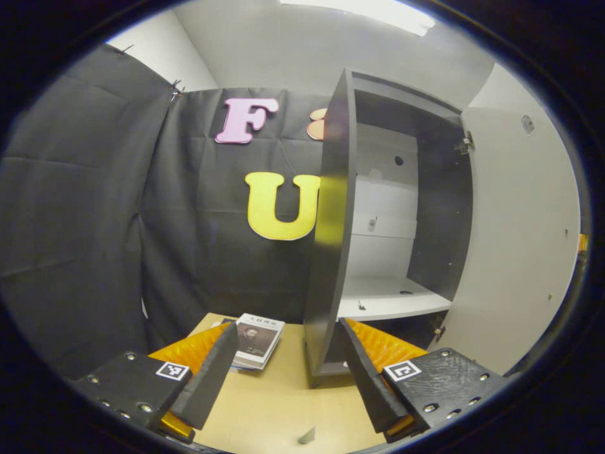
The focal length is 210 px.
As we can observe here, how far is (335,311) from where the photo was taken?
0.361 m

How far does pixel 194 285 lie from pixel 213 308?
0.485 ft

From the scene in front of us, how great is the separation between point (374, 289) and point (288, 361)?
416mm

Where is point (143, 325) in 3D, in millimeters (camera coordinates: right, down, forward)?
(-716, 516, 594)

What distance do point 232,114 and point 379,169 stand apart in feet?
2.505

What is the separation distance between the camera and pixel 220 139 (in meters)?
0.816

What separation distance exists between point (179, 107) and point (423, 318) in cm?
153.1

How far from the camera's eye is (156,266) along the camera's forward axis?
70.8 centimetres

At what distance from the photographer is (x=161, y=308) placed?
2.353 feet

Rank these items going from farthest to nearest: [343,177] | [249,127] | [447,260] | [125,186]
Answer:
[249,127] > [125,186] > [447,260] > [343,177]

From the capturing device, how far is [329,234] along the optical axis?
460 mm

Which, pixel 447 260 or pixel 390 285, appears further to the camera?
pixel 390 285

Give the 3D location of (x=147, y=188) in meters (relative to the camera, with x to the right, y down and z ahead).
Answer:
(-0.711, -0.206, 0.712)

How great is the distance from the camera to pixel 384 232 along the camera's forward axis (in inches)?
25.97

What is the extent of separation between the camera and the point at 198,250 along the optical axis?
78.5 centimetres

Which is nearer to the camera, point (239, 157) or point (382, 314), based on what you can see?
point (382, 314)

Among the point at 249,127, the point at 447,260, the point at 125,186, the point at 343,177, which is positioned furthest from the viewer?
the point at 249,127

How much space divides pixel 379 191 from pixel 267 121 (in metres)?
0.651

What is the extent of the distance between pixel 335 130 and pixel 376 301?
50.4 cm

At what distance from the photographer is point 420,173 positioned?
2.126 ft

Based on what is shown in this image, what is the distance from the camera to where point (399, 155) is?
2.156 ft

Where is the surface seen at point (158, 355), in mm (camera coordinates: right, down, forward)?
(-80, 84, 69)
